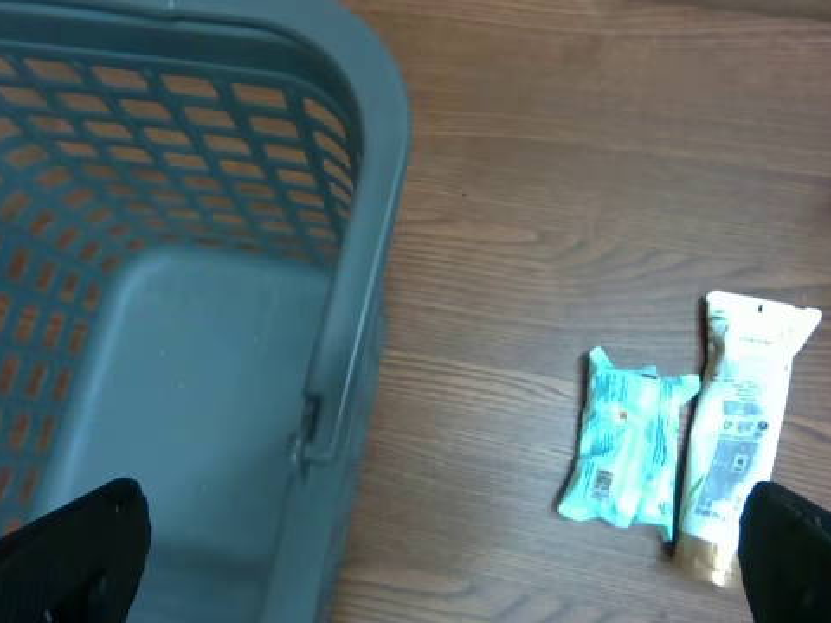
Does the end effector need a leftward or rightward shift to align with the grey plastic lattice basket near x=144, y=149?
Left
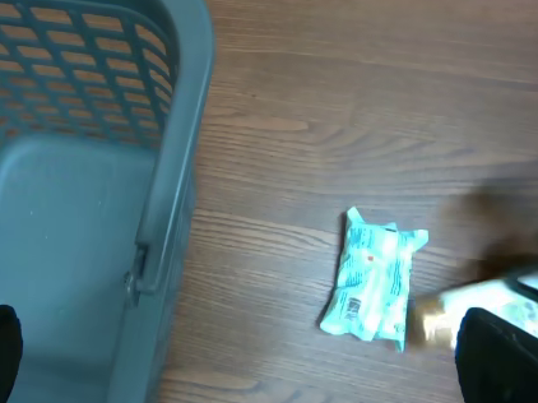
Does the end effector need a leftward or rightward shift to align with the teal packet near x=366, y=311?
Right
